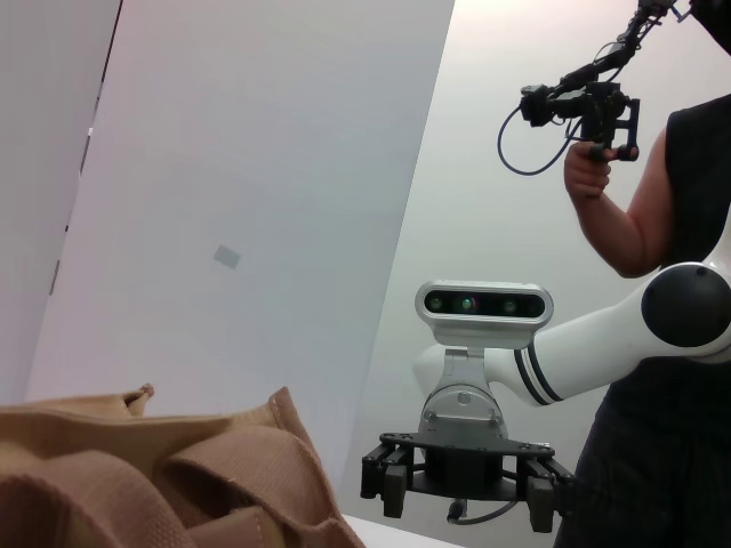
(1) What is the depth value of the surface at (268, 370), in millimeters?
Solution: 858 mm
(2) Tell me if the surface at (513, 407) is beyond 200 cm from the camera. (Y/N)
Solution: N
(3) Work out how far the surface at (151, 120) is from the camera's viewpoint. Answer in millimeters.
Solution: 847 mm
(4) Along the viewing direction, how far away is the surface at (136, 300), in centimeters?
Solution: 84.9 cm
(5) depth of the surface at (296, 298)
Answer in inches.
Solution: 33.8 in
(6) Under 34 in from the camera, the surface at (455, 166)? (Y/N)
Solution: N
